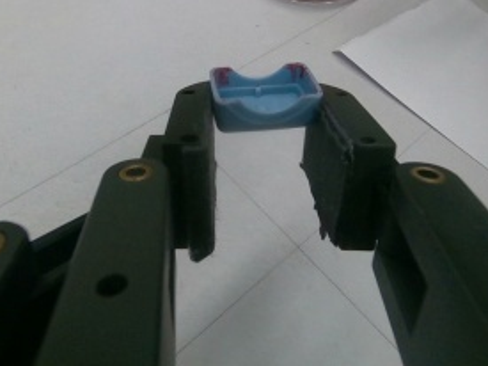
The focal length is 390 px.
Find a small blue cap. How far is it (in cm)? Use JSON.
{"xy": [263, 98], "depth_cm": 10.9}
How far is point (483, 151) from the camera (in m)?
0.18
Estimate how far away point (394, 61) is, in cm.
21.5
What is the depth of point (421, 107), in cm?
19.5
